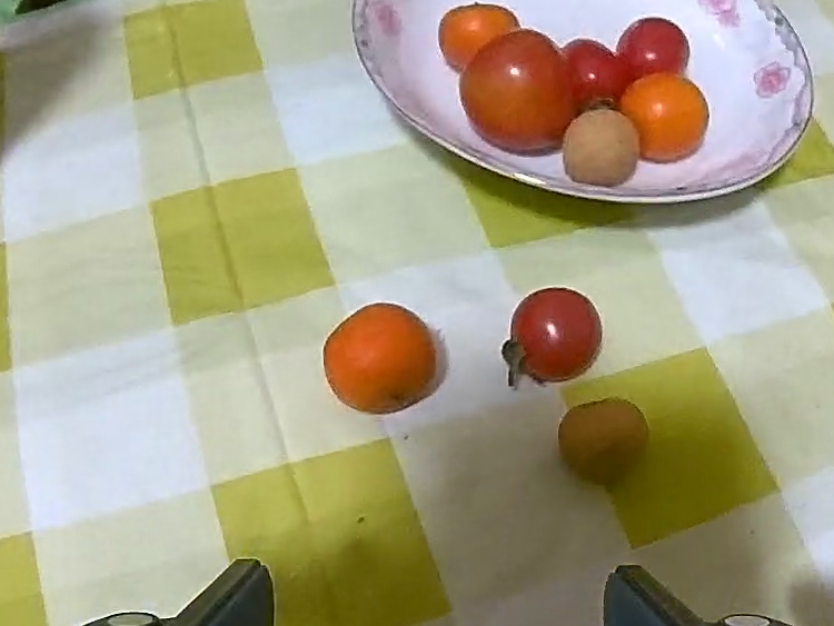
(1) Of the red tomato located at (516,92) and the orange fruit located at (380,358), which is a longer way from the camera?
Solution: the red tomato
